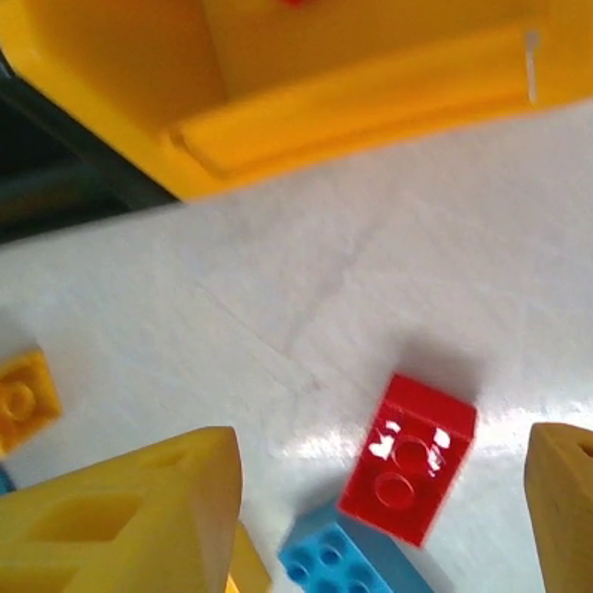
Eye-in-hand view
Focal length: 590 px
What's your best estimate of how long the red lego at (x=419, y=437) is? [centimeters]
Roughly 5.1 centimeters.

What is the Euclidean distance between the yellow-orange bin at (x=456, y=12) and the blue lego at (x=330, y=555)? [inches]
It's about 7.5 inches.

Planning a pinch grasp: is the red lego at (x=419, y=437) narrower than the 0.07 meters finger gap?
yes

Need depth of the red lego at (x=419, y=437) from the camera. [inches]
Estimated at 7.4 inches.

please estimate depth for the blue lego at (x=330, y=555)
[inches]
Somewhere near 8.3 inches.

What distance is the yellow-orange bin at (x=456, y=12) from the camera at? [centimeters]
17.4 centimeters, roughly.

